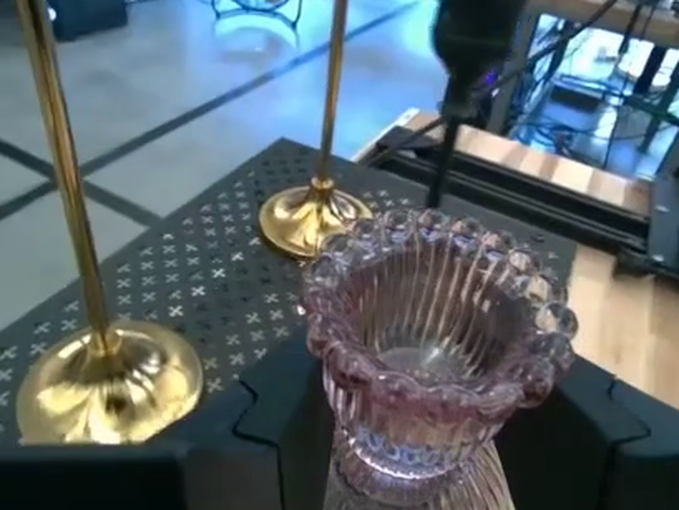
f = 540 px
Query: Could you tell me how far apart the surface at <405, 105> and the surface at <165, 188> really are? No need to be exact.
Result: 1.4 m.
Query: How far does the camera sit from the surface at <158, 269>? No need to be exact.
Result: 0.3 m.
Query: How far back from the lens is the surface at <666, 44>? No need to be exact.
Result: 1.5 m.
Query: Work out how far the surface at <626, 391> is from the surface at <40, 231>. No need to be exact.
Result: 2.0 m.
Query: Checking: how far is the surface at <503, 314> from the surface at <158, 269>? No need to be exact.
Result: 0.2 m.
